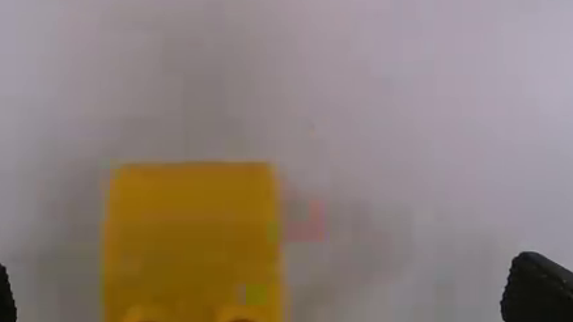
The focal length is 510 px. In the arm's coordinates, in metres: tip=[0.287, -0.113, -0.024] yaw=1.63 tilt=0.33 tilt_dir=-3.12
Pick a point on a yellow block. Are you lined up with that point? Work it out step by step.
Yellow block: at (196, 238)
Spot straight below the gripper: (259, 285)
Offset right in the image ≈ -0.010 m
Offset up in the image ≈ 0.014 m
Image right, in the arm's axes = (cos(yaw), sin(yaw)) = (cos(1.63), sin(1.63)) = (-0.059, 0.998)
Image up, in the arm's axes = (-sin(yaw), cos(yaw)) = (-0.998, -0.059)
Move = offset right × image right + offset up × image up = -0.010 × (-0.059, 0.998) + 0.014 × (-0.998, -0.059) = (-0.013, -0.011) m
Goal = tip + move = (0.287, -0.113) + (-0.013, -0.011) = (0.274, -0.124) m
Distance to move = √((-0.013)² + (-0.011)²) = 0.017 m
Lined up (within 0.02 m)? 0.017 < 0.02, so yes
